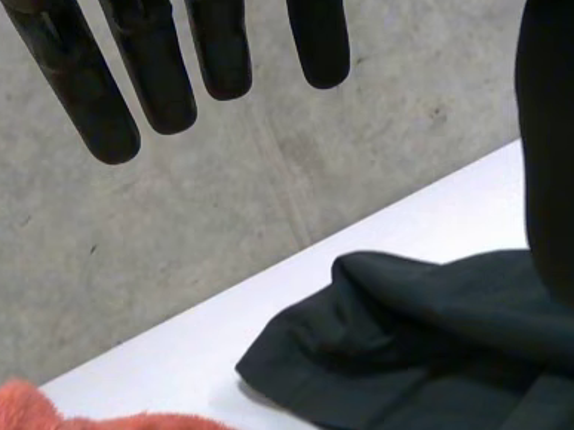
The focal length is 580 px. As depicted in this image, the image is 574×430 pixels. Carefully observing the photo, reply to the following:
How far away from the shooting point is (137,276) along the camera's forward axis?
60.2 cm

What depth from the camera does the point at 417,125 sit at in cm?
69.4

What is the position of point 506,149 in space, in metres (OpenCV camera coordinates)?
(0.276, -0.083, 0.723)

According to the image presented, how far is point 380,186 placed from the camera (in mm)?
686

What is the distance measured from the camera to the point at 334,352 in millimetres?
367

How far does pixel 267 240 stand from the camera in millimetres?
646

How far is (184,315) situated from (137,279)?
0.061m

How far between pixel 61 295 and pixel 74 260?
0.037 meters

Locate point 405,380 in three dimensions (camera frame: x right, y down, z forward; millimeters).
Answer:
(68, 95, 326)

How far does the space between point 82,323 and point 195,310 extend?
112mm

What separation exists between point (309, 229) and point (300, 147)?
0.092m

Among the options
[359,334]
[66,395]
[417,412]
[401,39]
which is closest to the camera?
[417,412]

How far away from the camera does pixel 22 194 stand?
55.7 cm

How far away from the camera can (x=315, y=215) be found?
662 millimetres

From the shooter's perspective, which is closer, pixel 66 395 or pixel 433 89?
pixel 66 395

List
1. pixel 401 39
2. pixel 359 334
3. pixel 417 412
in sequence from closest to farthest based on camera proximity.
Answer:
pixel 417 412
pixel 359 334
pixel 401 39

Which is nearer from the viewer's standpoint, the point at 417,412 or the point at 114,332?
the point at 417,412

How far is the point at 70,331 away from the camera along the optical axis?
58.5cm

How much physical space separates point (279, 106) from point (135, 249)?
0.214 metres

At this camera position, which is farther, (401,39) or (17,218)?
(401,39)

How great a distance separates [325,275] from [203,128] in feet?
0.648

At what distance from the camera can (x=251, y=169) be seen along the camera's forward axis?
63.0cm

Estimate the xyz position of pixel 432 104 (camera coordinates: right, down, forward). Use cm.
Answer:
(17.5, -13.2, 69.6)
